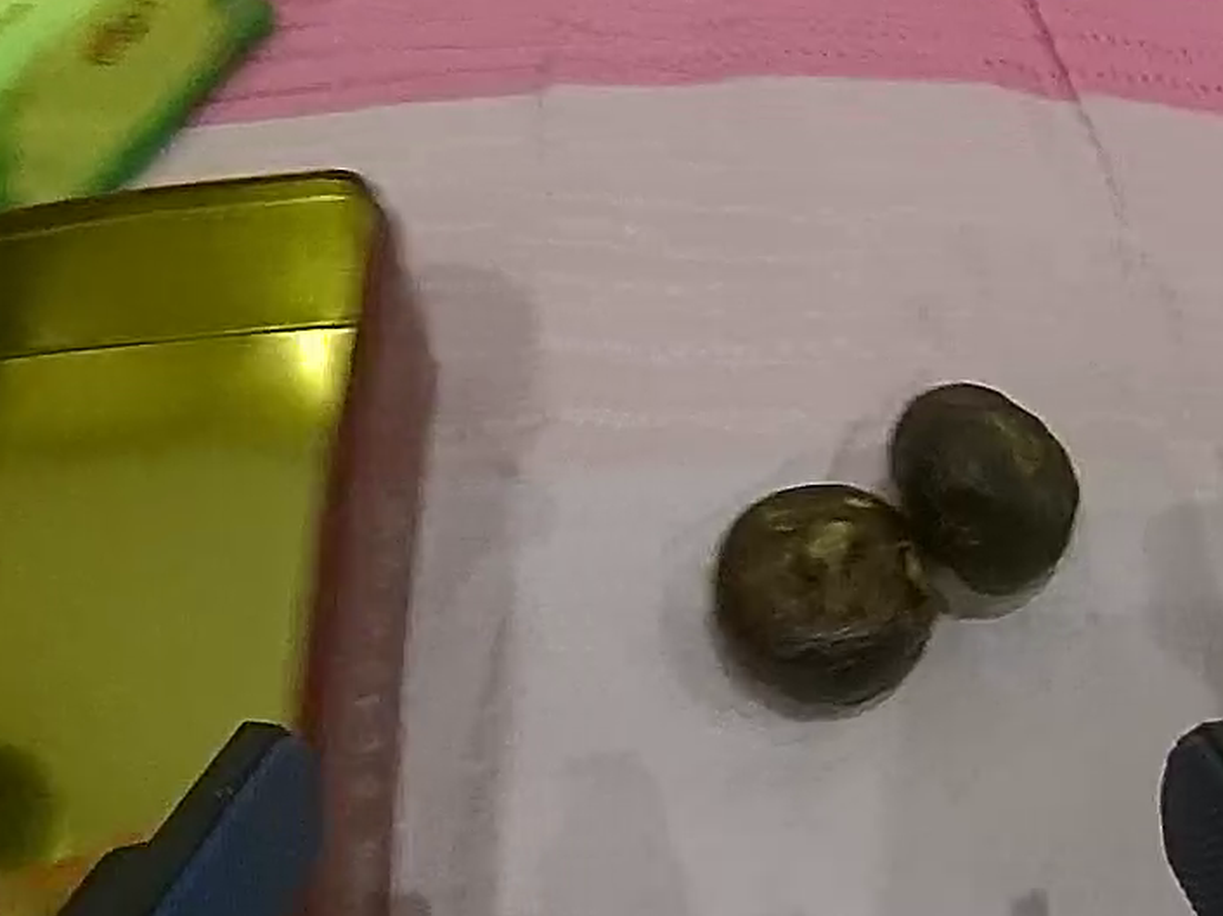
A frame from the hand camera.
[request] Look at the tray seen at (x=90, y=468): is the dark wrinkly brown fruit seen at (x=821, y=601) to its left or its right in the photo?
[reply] right
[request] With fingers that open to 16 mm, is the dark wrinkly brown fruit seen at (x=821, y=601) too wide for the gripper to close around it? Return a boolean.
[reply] true
